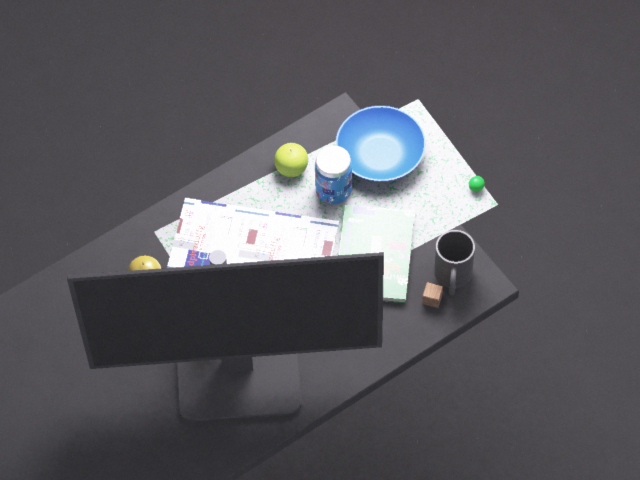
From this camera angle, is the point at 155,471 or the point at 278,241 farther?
the point at 278,241

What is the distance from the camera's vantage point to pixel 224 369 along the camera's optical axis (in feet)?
11.536

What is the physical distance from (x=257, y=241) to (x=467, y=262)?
407mm

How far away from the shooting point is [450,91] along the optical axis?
15.863ft

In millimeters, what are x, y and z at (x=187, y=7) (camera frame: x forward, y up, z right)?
(4983, 591, -337)

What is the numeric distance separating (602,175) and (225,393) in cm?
152.8

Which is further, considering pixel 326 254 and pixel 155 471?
pixel 326 254

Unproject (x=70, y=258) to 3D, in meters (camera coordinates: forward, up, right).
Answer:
(3.666, -0.035, -0.467)

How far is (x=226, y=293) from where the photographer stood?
326.0 cm

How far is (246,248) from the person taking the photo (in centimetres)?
367.0

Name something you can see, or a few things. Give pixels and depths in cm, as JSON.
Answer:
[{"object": "jar", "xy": [333, 175], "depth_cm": 362.9}, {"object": "bowl", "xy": [382, 142], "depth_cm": 378.3}]

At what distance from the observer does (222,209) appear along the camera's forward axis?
3715mm

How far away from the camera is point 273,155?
3777 mm

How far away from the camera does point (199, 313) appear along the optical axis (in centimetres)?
331.2

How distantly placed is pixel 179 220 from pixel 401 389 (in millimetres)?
921

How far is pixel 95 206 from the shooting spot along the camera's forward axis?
4680 millimetres

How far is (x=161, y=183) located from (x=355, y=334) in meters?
1.399
